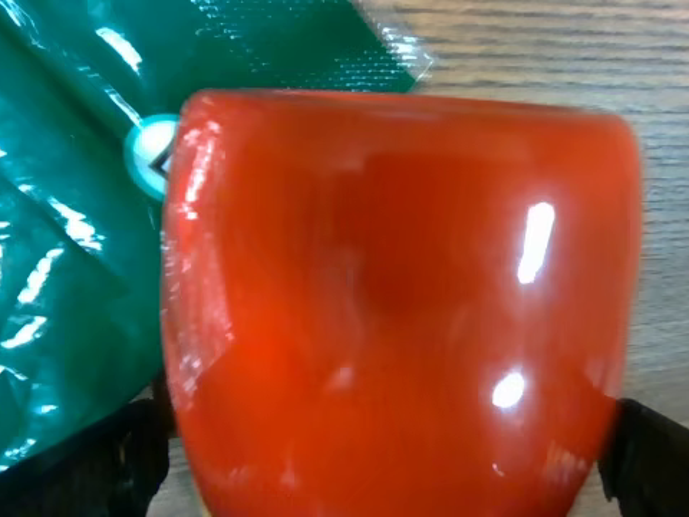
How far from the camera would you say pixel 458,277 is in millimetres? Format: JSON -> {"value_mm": 71}
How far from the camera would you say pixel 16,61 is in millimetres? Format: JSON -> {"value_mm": 79}
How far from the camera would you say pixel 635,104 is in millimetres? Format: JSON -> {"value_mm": 102}
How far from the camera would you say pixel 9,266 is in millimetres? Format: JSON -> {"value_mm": 85}
